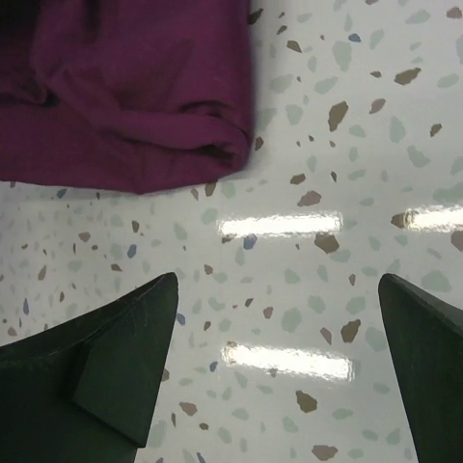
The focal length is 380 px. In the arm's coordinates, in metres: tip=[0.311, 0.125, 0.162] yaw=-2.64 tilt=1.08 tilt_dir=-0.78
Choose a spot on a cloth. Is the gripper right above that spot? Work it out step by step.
Cloth: pixel (124, 95)
Where the gripper would land: (375, 285)
Error right in the image ≈ -0.221 m
Error up in the image ≈ 0.180 m
Image right, in the arm's axes = (cos(yaw), sin(yaw)) = (cos(-2.64), sin(-2.64)) = (-0.877, -0.481)
Image up, in the arm's axes = (-sin(yaw), cos(yaw)) = (0.481, -0.877)
Move = error right * image right + error up * image up = -0.221 * (-0.877, -0.481) + 0.180 * (0.481, -0.877) = (0.280, -0.052) m
Target = tip + move = (0.311, 0.125) + (0.280, -0.052) = (0.591, 0.073) m
Length of the move = sqrt(0.280^2 + (-0.052)^2) = 0.285 m
Lined up (within 0.02 m)? 0.285 >= 0.02, so no
